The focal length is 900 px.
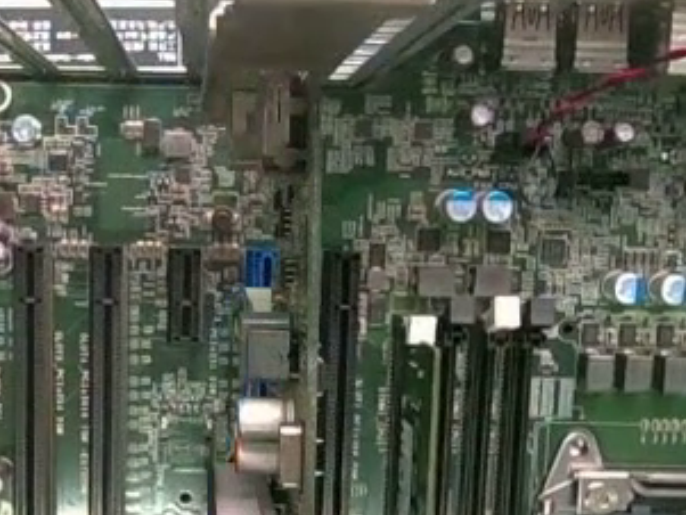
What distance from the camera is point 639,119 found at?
252mm

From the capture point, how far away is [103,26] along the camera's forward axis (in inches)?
6.66

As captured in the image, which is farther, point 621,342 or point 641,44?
point 621,342

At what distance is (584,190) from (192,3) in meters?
0.133

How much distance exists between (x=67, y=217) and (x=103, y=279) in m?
0.020

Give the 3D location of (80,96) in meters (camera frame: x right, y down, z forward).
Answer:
(-0.069, -0.043, 0.232)

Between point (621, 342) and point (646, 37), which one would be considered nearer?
point (646, 37)

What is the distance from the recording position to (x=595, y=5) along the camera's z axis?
231 mm

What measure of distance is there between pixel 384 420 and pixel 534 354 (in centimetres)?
4.4

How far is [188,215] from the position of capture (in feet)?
0.780

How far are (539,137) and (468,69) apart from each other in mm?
30

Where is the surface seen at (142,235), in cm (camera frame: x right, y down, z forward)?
(-5.4, -0.6, 23.7)

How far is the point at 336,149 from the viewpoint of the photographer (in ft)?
0.795

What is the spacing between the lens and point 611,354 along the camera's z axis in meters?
0.255

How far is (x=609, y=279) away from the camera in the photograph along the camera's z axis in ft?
0.824

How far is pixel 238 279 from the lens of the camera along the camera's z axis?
240 mm

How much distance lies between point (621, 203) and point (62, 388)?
15.8 centimetres

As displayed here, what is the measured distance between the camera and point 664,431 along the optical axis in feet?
0.851

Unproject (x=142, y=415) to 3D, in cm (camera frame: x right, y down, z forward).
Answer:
(-5.5, 4.3, 23.8)

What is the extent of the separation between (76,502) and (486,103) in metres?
0.152
